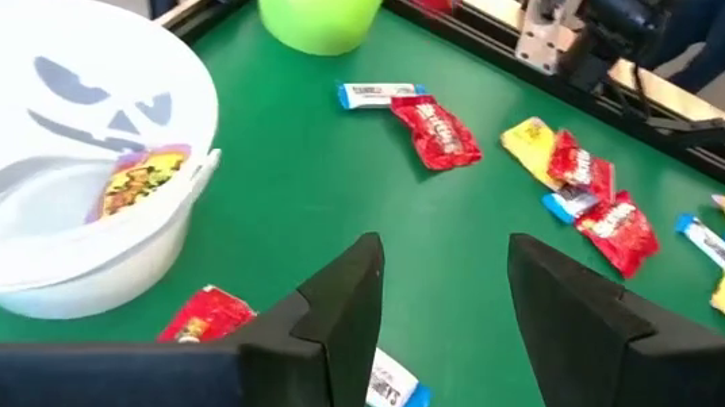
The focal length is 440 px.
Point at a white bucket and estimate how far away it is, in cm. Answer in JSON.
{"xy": [69, 150], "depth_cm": 28.2}
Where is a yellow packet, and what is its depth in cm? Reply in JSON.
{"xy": [141, 184], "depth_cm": 26.1}
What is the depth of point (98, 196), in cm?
28.0
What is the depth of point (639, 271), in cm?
40.7
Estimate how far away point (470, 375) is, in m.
0.297
